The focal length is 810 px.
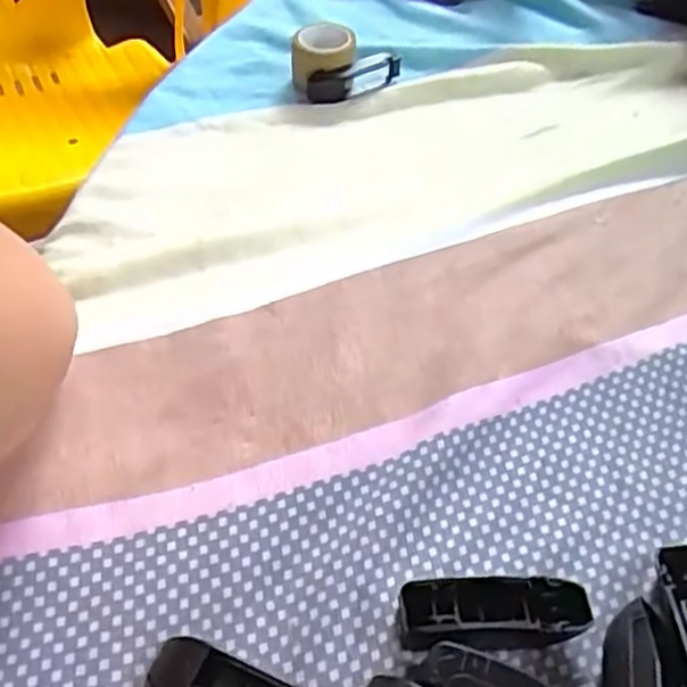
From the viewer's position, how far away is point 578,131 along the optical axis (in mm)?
420

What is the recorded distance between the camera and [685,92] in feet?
1.490

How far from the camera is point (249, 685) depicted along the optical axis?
0.229 meters

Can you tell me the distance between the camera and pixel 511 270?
0.348m

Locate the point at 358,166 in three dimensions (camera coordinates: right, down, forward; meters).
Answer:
(0.008, -0.088, 0.399)

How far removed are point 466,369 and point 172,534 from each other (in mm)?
124

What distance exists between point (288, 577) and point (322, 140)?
23.8cm

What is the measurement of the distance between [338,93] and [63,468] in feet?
0.839

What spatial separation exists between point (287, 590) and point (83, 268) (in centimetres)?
17.0

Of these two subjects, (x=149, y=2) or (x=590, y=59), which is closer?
(x=590, y=59)

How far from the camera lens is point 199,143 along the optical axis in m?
0.411

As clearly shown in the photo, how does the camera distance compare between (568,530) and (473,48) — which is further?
(473,48)

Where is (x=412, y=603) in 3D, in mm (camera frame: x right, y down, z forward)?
(20, 77, 244)

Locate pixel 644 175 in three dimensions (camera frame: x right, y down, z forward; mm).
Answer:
(145, -81, 390)

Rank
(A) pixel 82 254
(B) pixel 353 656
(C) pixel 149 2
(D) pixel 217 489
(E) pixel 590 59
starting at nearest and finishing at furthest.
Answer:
1. (B) pixel 353 656
2. (D) pixel 217 489
3. (A) pixel 82 254
4. (E) pixel 590 59
5. (C) pixel 149 2

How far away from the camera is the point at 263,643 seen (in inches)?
9.84

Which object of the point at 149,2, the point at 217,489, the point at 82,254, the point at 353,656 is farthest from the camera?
the point at 149,2

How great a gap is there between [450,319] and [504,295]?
2.8 cm

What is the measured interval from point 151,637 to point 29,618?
0.038 m

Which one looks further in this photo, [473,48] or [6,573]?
[473,48]

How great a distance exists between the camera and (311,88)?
430 mm

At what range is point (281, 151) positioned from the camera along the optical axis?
40.8 centimetres

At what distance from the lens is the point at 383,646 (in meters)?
0.248
